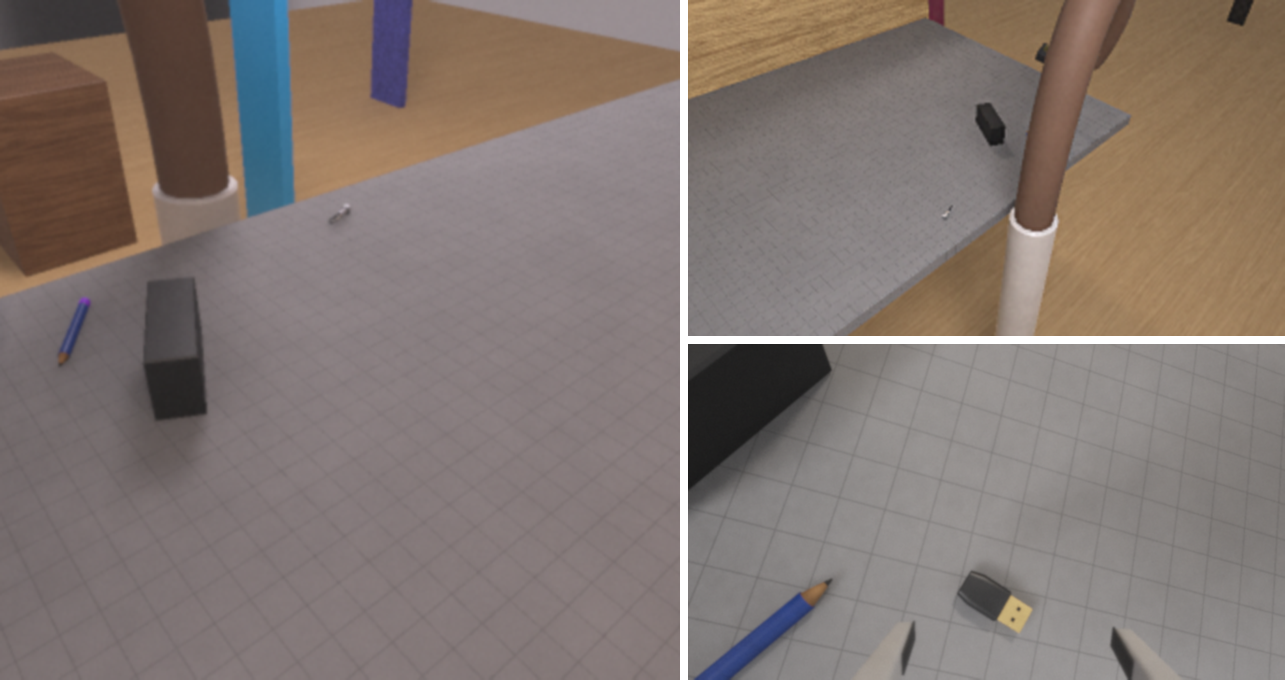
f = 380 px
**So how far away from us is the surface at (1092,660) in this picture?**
17.8 cm

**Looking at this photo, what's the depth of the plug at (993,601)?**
16.7 cm

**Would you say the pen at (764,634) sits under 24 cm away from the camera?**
yes

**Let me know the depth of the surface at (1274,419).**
22.6 cm

